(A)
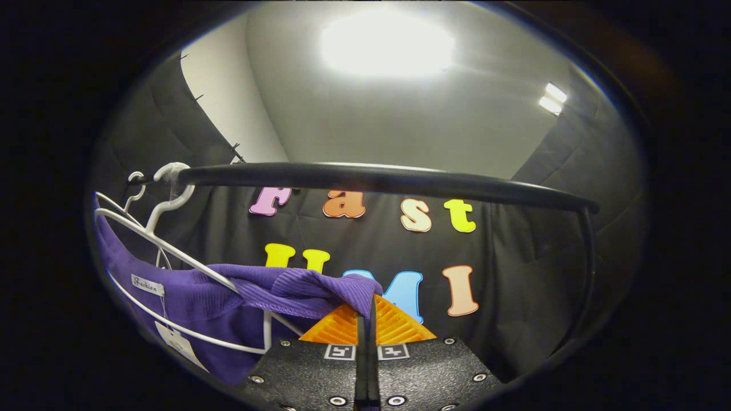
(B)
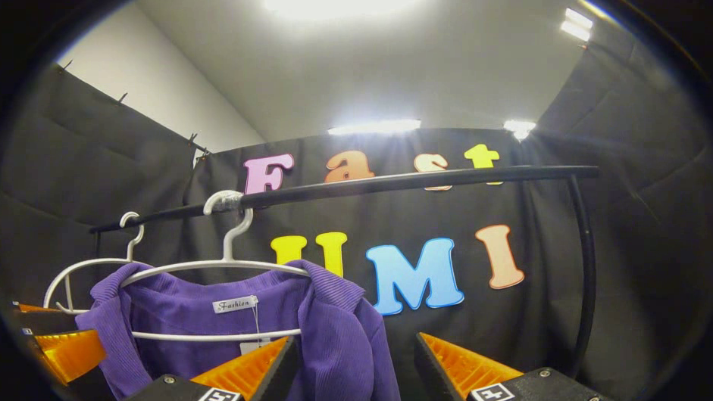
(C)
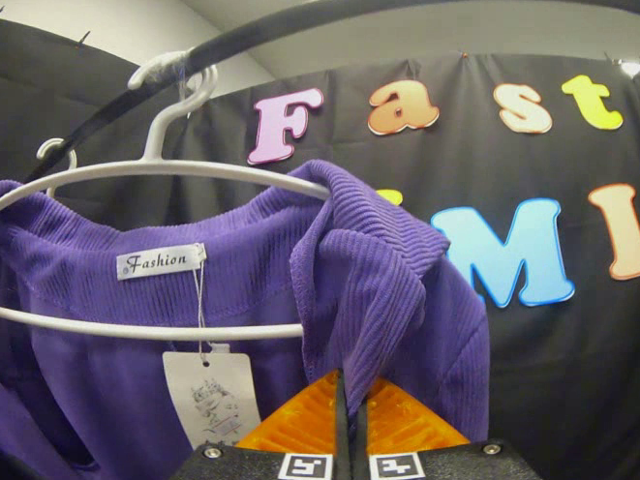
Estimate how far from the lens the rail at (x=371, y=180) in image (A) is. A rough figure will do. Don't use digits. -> four inches
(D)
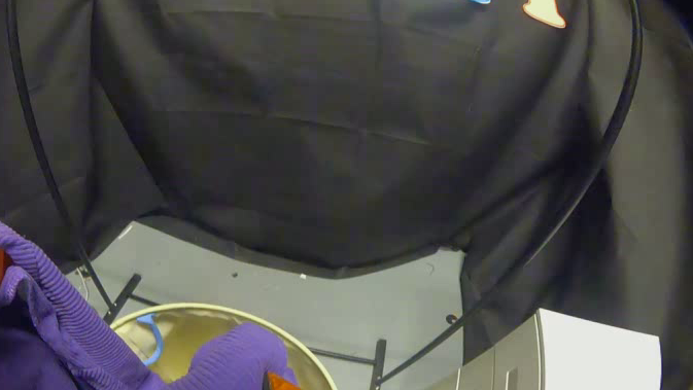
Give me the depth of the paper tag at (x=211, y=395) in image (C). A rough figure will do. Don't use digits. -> six inches
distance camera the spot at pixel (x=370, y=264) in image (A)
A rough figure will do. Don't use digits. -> thirty-one inches
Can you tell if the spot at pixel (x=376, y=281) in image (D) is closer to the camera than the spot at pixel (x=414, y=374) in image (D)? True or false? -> false
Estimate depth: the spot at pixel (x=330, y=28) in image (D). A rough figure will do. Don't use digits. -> twenty-nine inches
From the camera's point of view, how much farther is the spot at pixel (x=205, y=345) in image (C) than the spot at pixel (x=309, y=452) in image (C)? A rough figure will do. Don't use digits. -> three inches
